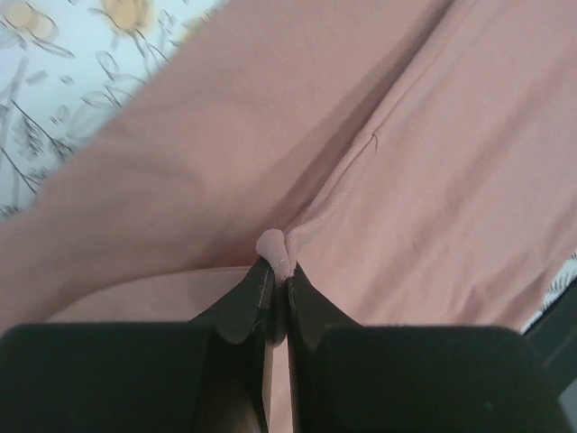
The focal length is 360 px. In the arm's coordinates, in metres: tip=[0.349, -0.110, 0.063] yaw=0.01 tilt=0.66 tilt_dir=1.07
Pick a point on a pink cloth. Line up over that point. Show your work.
Pink cloth: at (395, 134)
Going straight down, the gripper lands at: (247, 227)
Error right in the image: about 0.089 m
Error up in the image: about 0.047 m
Image right, in the arm's axes = (cos(yaw), sin(yaw)) = (cos(0.01), sin(0.01)) = (1.000, 0.010)
Image up, in the arm's axes = (-sin(yaw), cos(yaw)) = (-0.010, 1.000)
Move = error right * image right + error up * image up = 0.089 * (1.000, 0.010) + 0.047 * (-0.010, 1.000) = (0.089, 0.048) m
New position = tip + move = (0.349, -0.110) + (0.089, 0.048) = (0.438, -0.062) m
Length of the move = sqrt(0.089^2 + 0.048^2) = 0.101 m
Already lined up (within 0.02 m)? 0.101 >= 0.02, so no
